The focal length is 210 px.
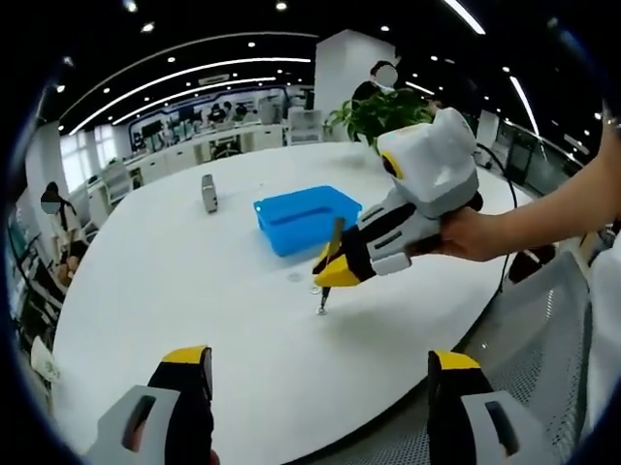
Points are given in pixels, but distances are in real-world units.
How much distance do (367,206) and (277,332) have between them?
1.152 feet

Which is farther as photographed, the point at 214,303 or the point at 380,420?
the point at 214,303

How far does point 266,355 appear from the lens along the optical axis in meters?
0.198

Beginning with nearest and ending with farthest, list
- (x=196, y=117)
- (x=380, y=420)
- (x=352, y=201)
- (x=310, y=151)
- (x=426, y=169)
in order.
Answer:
(x=426, y=169), (x=380, y=420), (x=352, y=201), (x=310, y=151), (x=196, y=117)

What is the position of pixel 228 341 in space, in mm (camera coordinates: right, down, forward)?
(-110, 105, 206)

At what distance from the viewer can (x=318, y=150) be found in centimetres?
94.1

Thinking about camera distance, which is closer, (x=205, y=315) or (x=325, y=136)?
(x=205, y=315)

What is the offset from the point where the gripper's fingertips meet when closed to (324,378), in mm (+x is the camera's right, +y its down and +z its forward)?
(-1, 70, 64)

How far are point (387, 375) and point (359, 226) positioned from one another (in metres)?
0.162

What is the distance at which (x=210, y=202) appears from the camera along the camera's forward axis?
1.395ft

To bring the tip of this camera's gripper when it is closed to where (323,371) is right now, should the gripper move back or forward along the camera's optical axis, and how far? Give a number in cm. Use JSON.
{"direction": "forward", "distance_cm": 7.0}

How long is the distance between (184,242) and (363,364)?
386mm

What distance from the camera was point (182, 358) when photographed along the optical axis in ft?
0.230

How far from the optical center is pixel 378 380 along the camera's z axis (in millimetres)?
176

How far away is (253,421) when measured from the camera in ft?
0.451

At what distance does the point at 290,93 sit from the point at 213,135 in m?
3.312

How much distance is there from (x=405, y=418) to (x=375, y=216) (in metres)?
0.218

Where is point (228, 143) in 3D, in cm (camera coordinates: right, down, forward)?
(-223.6, -259.4, 403.8)

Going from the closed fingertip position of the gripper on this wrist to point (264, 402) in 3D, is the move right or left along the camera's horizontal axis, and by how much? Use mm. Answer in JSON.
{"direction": "left", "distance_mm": 60}

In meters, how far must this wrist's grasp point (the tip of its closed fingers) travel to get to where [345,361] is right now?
0.100

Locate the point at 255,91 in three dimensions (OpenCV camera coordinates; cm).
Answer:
(-170.9, -414.7, 386.9)

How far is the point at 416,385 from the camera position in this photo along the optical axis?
168mm

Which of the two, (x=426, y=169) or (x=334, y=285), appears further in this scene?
(x=334, y=285)

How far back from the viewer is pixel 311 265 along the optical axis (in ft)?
1.009

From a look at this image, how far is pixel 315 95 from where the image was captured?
299.6cm

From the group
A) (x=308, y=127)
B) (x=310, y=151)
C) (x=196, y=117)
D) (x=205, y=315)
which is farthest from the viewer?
(x=196, y=117)

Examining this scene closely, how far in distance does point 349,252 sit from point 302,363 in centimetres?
12.6
